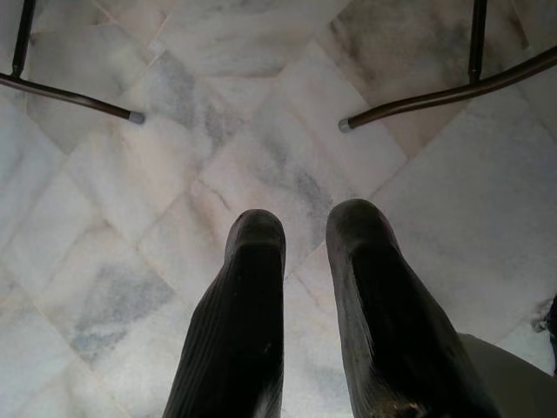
nearest to cam (point (16,276)|point (325,380)):
point (325,380)
point (215,126) to point (502,276) straight line (inches):
22.8
camera range to point (215,126) (inches):
27.7
